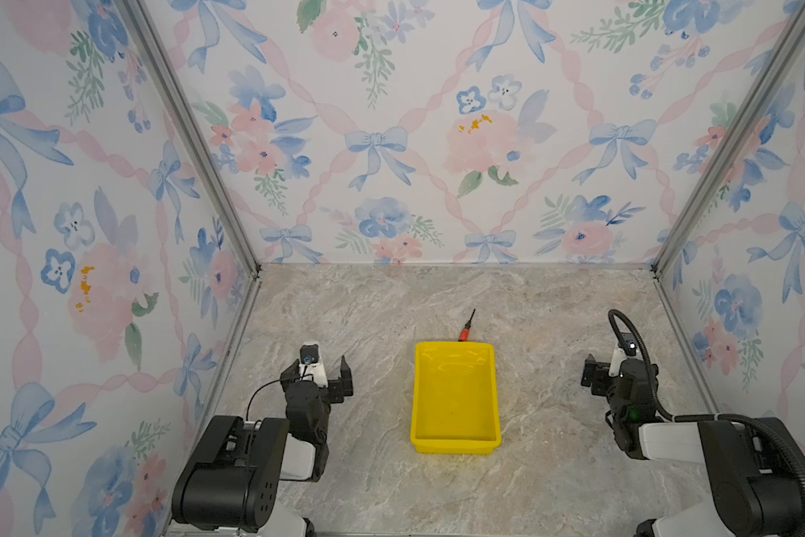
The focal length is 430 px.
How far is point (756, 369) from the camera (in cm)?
89.9
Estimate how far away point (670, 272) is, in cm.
122.4
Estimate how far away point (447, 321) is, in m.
1.11
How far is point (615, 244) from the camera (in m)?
1.21
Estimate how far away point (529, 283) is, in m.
1.19
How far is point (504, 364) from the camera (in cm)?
102.4
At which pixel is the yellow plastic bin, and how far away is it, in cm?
(455, 405), 95.5 cm
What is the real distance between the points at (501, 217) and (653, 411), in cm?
61.5
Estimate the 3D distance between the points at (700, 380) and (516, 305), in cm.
47.3
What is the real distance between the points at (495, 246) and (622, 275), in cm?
36.8
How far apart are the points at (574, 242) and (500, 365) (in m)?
0.43
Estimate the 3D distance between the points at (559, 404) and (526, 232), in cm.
48.3
